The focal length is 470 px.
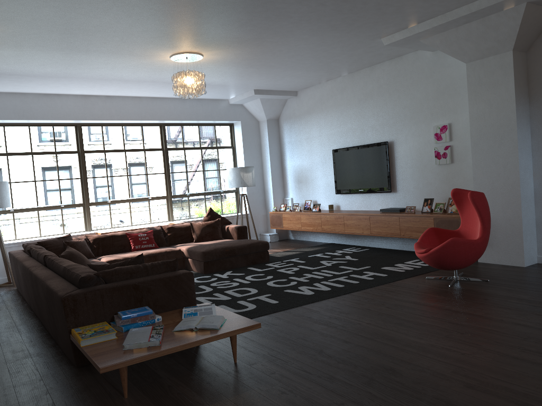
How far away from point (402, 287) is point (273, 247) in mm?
4112

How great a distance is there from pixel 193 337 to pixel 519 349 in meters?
2.18

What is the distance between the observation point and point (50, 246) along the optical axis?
6.60 m

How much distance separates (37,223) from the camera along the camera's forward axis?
7977 mm

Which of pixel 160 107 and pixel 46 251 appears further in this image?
pixel 160 107

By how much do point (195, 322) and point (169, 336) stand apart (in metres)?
0.23

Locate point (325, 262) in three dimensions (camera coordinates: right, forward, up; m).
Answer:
(0.79, 6.88, -0.87)

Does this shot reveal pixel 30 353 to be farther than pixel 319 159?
No

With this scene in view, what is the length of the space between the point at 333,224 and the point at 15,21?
5.46 meters

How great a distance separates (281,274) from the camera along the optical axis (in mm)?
6286

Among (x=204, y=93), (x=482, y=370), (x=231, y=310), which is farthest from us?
(x=204, y=93)

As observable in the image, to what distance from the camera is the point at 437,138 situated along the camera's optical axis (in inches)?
264

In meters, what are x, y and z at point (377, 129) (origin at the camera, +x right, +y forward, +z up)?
(1.74, 7.66, 1.20)

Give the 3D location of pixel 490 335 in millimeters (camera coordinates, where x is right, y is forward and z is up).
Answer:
(1611, 3439, -971)

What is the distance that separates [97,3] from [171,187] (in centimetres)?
524

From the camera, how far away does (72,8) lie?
431 cm

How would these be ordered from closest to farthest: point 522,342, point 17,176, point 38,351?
point 522,342
point 38,351
point 17,176

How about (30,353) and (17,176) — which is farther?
(17,176)

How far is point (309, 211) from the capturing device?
884cm

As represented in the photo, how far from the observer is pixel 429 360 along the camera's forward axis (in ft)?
10.1

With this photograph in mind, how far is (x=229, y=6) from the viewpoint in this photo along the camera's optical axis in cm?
458

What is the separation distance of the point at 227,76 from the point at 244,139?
2407 mm

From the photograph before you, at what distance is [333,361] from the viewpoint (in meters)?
3.19
